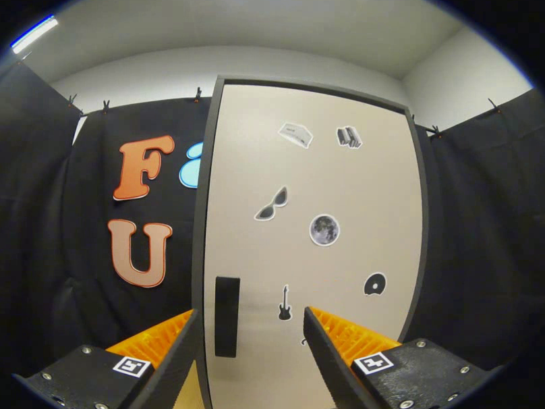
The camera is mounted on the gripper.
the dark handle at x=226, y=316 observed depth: 234mm
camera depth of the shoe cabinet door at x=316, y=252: 277mm
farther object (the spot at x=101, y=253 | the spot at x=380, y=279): the spot at x=101, y=253
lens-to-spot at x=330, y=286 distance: 271mm
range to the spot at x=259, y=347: 246mm
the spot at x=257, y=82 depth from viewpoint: 318mm
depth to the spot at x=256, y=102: 308mm
